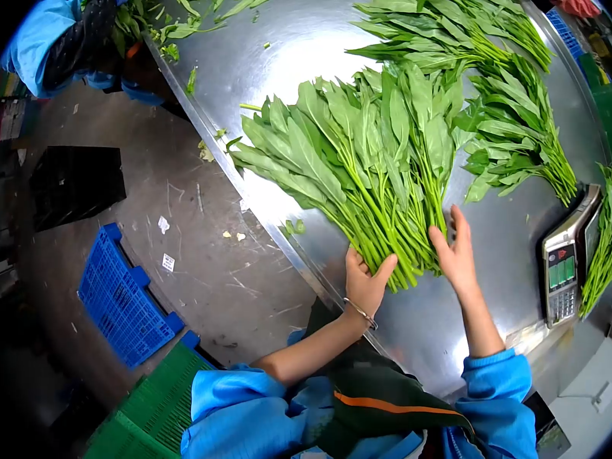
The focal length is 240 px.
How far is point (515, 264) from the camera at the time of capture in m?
0.395

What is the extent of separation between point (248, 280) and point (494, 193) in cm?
128.2

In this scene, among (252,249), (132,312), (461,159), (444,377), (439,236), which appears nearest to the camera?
(439,236)

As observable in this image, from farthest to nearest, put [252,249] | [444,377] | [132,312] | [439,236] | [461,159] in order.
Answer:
[132,312], [252,249], [444,377], [461,159], [439,236]

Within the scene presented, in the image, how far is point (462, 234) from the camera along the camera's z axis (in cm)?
30.5

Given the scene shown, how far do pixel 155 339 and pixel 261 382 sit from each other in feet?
6.085

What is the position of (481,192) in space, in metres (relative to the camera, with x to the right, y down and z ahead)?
(0.348, -0.073, 0.372)

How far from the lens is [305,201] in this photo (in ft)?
1.294

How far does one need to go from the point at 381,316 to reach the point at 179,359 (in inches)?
59.68

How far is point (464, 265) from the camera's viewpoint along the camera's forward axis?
28.8cm

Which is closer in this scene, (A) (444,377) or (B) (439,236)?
(B) (439,236)

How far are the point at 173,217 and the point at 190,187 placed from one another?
24.1cm

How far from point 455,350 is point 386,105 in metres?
0.583

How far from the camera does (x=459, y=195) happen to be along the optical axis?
384mm

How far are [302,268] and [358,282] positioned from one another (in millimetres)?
116

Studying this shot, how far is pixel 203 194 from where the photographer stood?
127.3 cm

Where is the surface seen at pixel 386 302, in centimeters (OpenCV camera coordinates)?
(16.1, 14.9, 44.3)

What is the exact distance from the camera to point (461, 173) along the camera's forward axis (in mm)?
378

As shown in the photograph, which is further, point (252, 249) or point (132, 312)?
point (132, 312)

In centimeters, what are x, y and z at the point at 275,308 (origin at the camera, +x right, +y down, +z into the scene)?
(-18.7, 48.2, 137.0)

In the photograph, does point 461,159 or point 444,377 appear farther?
point 444,377

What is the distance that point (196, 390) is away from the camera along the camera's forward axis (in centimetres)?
20.8

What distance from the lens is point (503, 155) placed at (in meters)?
0.333
